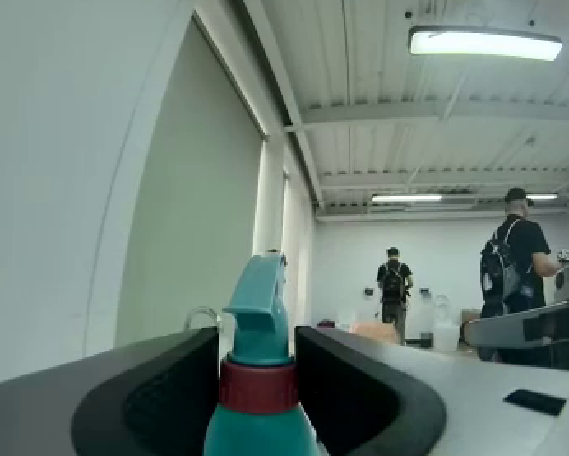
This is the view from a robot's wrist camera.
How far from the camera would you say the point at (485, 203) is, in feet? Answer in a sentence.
Relative to the camera, the point at (485, 203) sits at a depth of 14.7 ft.
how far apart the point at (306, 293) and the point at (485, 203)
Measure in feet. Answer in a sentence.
The distance separating the point at (306, 293) and the point at (485, 203) is roughly 13.6 ft.
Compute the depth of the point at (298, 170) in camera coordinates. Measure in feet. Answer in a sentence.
The z-distance from the camera to the point at (298, 170) is 11.4 ft.
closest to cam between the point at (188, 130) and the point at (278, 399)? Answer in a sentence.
Of the point at (188, 130) and the point at (278, 399), the shallower in depth is the point at (278, 399).
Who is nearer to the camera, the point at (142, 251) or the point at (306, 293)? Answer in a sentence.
In the comparison between the point at (142, 251) and the point at (306, 293), the closer to the camera is the point at (142, 251).
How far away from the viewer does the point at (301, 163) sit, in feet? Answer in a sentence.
The point at (301, 163) has a depth from the camera of 11.9 ft.
